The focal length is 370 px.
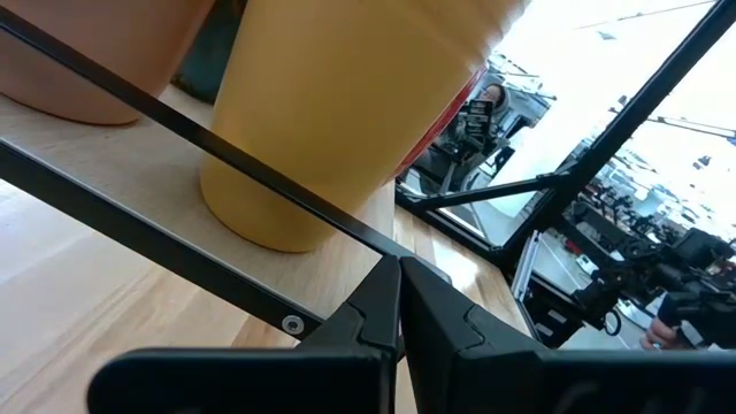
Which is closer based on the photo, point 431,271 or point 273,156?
point 431,271

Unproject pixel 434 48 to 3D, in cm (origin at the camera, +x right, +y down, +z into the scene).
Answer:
(2.1, -5.2, 12.1)

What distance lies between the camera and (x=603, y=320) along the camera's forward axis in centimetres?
82.0

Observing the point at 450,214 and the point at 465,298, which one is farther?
the point at 450,214

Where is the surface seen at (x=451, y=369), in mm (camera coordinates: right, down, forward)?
(13, 26, 61)

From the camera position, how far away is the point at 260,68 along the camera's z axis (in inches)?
5.11

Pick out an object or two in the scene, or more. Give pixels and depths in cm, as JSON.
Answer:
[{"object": "yellow-orange cup", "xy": [344, 104], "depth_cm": 12.8}]

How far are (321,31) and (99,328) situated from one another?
228 mm

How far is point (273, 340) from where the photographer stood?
296mm

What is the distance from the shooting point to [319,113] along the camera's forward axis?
13.0 centimetres

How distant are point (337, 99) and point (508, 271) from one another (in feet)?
2.453

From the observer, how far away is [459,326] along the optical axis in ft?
0.212

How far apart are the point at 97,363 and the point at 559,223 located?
0.810 m

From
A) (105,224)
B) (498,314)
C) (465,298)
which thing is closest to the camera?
(465,298)

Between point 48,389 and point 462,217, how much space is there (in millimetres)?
753

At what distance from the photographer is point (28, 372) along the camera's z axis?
19.1 cm

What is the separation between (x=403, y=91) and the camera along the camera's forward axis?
0.422 feet

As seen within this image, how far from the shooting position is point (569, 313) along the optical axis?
2.684ft
